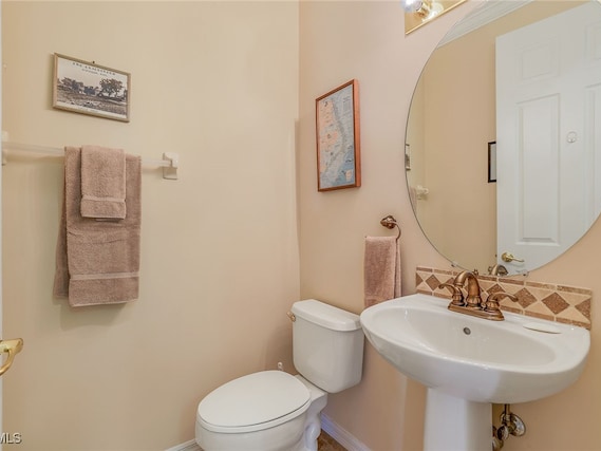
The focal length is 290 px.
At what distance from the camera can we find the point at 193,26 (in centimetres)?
140

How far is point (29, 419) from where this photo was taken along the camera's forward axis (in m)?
1.05

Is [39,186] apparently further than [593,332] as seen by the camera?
Yes

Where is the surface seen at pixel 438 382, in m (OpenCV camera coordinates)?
(0.34, 0.39, 0.72)

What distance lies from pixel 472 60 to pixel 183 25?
1286 mm

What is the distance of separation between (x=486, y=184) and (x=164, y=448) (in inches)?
70.5

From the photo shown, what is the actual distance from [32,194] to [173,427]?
1207 millimetres

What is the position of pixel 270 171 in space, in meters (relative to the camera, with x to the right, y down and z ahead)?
(-0.18, -0.32, 1.68)

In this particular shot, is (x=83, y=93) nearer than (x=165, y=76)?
Yes

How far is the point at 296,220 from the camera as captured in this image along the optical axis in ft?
5.89

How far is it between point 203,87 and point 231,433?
5.02ft

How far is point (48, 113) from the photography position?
1.07 metres

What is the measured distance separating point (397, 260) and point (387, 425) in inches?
29.5

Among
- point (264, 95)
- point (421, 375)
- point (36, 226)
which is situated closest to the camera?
point (421, 375)

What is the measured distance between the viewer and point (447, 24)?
1.11 metres

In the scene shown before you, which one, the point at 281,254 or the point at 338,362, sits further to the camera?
the point at 281,254

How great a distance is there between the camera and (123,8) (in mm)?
1221

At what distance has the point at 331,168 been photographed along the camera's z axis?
1541mm

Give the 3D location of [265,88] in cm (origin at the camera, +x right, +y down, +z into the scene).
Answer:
(-21, -80, 166)

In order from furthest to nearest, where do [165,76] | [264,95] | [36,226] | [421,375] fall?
1. [264,95]
2. [165,76]
3. [36,226]
4. [421,375]

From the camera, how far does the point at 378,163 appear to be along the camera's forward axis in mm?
1344

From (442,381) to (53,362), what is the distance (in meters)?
1.38

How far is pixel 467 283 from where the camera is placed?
102 centimetres
